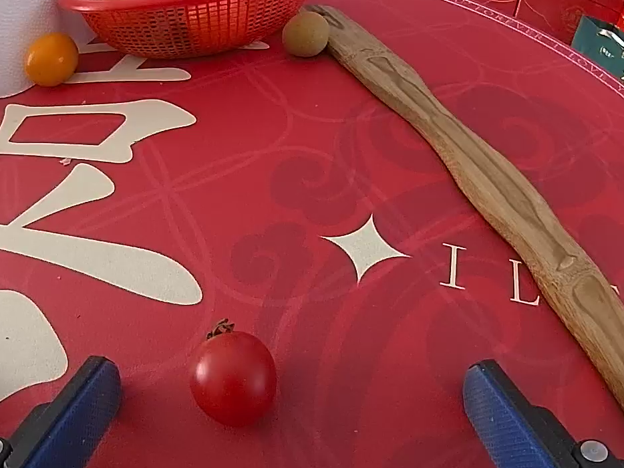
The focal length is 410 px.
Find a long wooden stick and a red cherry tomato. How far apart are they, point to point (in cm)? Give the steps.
Long wooden stick: pixel (507, 201), depth ≈ 14.1 cm
Red cherry tomato: pixel (233, 376), depth ≈ 9.4 cm
Gap across the image ≈ 10.7 cm
Depth gap = 14.1 - 9.4 = 4.7 cm
Straight-line distance = sqrt(gap across the image^2 + depth gap^2) = sqrt(10.7^2 + 4.7^2) = 11.7 cm
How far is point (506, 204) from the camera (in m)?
0.140
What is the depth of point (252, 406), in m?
0.094
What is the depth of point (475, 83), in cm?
20.4
